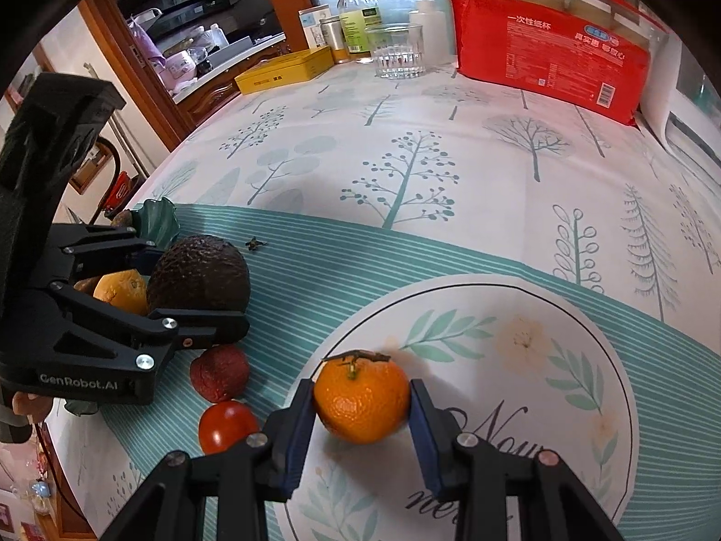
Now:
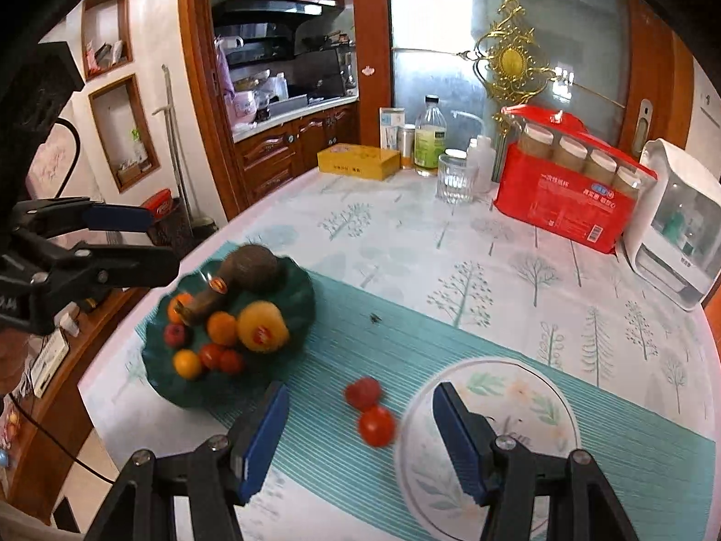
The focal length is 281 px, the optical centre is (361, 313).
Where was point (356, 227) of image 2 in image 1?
[261, 133]
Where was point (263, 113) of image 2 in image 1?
[204, 66]
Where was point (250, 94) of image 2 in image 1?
[184, 53]
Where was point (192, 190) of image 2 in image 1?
[151, 162]
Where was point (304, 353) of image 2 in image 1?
hidden
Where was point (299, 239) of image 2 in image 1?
[196, 171]
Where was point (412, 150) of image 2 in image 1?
[344, 40]
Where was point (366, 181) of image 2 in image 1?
[290, 86]
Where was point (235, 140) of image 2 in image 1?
[176, 101]
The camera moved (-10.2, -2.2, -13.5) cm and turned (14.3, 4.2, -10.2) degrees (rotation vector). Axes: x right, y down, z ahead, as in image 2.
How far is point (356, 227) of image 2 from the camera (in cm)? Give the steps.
In image 1: (261, 133)
Lens distortion: too large to triangulate
Depth ≈ 45.6 cm
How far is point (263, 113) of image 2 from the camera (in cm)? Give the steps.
In image 1: (204, 66)
Lens distortion: too large to triangulate
Depth ≈ 116.1 cm
